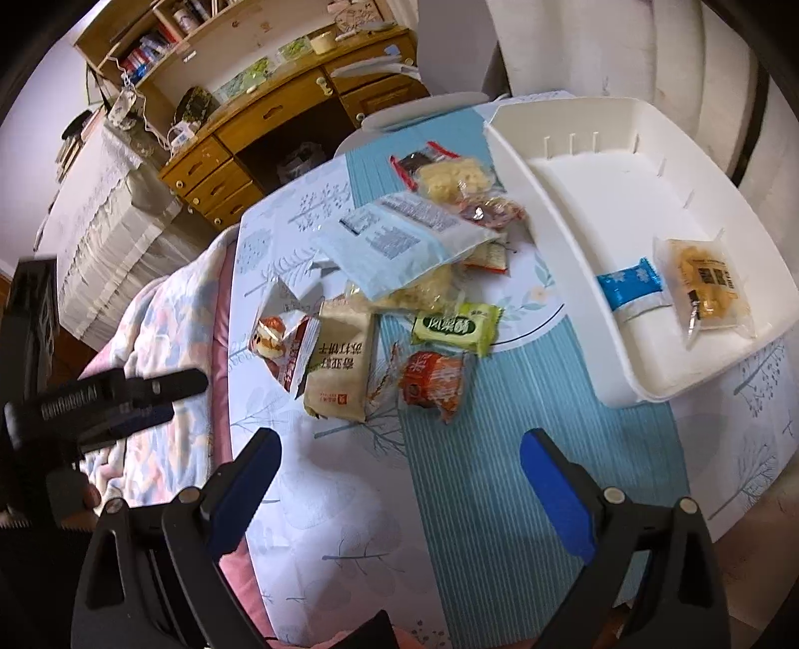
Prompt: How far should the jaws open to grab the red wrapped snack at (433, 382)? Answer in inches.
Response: 1.9 in.

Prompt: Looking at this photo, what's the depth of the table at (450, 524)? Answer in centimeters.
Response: 20.9 cm.

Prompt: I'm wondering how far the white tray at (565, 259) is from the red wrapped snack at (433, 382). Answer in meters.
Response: 0.134 m.

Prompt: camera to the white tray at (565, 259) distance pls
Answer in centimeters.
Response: 19.3 cm.

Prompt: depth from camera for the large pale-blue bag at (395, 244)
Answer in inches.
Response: 9.5 in.

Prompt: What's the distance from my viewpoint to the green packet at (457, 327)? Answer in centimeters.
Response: 24.8 cm.

